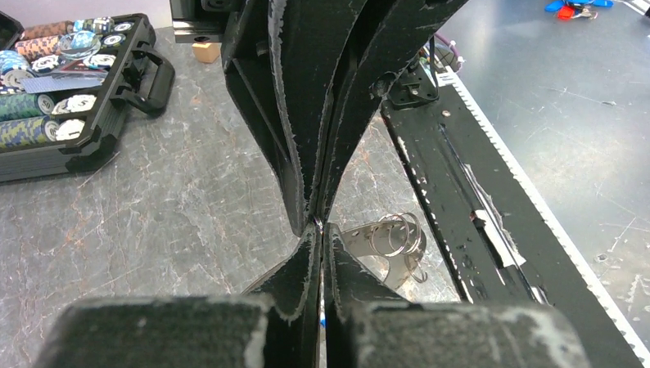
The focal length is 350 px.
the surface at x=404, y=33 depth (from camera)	9.2 centimetres.
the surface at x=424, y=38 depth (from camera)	9.6 centimetres.
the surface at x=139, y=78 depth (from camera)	54.3 centimetres.
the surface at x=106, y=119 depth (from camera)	46.4 centimetres.
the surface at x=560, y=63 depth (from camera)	54.4 centimetres.
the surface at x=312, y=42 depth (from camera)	8.6 centimetres.
